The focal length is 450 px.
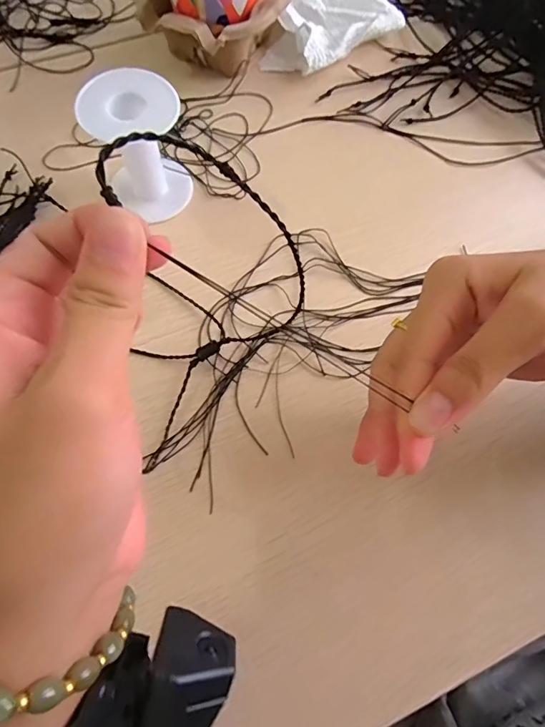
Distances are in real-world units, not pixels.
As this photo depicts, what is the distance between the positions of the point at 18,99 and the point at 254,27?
188 millimetres

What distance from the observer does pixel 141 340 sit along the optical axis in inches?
10.76

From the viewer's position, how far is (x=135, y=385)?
0.262 m

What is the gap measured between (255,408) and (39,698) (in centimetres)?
16.5

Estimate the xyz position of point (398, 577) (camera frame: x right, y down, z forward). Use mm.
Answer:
(65, 110, 230)

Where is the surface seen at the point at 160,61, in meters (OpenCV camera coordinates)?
(-0.093, -0.250, 0.369)

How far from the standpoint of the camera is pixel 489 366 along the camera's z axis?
163 mm

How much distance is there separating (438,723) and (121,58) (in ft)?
1.787

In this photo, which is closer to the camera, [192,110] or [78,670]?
[78,670]

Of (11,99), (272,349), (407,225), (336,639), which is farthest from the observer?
(11,99)

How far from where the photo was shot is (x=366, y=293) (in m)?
0.292

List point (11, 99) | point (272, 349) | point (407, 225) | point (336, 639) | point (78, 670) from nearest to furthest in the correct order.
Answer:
1. point (78, 670)
2. point (336, 639)
3. point (272, 349)
4. point (407, 225)
5. point (11, 99)

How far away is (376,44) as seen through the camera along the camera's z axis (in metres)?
0.383

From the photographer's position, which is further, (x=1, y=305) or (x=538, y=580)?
(x=538, y=580)

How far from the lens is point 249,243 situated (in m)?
0.303

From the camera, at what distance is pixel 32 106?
343mm

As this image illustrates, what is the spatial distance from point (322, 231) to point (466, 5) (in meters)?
0.284

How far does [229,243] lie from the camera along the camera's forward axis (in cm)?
30.3

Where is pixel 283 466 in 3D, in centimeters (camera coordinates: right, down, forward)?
(0.6, 5.8, 24.9)

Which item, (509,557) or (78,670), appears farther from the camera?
(509,557)

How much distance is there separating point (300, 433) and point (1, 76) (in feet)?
1.202

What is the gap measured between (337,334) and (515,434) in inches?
4.63

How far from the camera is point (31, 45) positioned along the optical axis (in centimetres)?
36.5
